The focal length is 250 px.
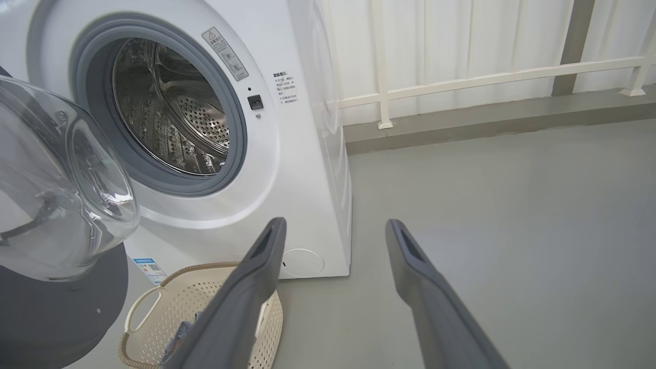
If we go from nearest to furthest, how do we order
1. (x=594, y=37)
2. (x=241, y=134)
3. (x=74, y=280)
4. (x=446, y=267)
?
1. (x=74, y=280)
2. (x=241, y=134)
3. (x=446, y=267)
4. (x=594, y=37)

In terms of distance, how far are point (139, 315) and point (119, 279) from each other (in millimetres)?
153

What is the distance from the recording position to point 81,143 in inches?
13.27

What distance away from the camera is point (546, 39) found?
936 millimetres

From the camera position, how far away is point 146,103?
1.869ft

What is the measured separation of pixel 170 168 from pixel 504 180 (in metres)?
0.929

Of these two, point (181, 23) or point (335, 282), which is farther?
point (335, 282)

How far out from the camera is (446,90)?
3.523ft

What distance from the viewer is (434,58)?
3.388ft

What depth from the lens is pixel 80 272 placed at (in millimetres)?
305

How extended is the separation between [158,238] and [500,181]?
0.971m

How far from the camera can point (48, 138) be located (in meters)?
0.295

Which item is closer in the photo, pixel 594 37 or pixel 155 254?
pixel 155 254

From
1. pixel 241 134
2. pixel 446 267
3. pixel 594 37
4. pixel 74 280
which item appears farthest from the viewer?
pixel 594 37

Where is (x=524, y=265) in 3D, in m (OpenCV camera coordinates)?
(0.431, 0.179, 0.540)

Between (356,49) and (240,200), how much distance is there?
821 millimetres

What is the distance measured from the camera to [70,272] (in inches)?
11.26

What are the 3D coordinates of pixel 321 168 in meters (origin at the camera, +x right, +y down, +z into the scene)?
(-0.009, -0.025, 0.433)

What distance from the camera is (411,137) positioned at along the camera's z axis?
42.45 inches

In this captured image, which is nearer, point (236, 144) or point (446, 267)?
point (236, 144)

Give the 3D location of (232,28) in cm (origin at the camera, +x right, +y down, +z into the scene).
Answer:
(-12.7, -20.9, 34.2)

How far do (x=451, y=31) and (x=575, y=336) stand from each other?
3.343ft

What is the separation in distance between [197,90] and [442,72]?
94.4 cm
